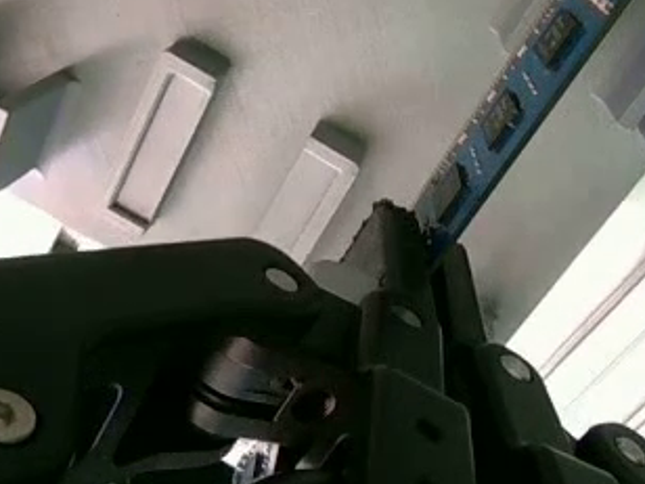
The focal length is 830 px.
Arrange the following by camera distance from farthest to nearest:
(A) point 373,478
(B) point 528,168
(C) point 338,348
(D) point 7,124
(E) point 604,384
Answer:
(E) point 604,384 > (B) point 528,168 > (D) point 7,124 > (C) point 338,348 > (A) point 373,478

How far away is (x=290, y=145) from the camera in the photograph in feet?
0.838

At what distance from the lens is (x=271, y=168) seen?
0.259 meters

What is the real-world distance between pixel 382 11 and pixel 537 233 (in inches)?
3.17

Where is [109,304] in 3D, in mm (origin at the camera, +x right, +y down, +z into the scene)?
(-24, 7, 97)

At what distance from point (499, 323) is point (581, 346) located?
0.101 ft

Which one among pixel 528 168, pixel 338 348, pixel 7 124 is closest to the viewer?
pixel 338 348

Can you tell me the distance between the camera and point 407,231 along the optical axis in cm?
15.9

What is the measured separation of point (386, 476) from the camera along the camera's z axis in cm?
8.3

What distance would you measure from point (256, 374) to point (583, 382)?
0.652 ft

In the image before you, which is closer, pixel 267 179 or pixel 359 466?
pixel 359 466

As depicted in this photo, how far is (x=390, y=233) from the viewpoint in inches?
6.15

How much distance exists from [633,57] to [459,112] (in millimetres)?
50

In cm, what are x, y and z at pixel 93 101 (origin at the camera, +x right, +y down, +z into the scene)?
(-7.0, -4.2, 26.0)

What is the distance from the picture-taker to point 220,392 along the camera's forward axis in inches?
4.40

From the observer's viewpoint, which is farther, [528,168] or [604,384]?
[604,384]

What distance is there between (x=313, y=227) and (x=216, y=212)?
34mm

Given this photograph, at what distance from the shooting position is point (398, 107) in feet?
0.809

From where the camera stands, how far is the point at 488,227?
0.257m

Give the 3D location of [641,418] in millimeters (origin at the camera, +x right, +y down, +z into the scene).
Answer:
(112, 61, 281)

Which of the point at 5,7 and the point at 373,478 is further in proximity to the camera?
the point at 5,7

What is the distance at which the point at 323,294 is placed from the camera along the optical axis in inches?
4.94

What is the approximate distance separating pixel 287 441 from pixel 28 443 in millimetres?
44
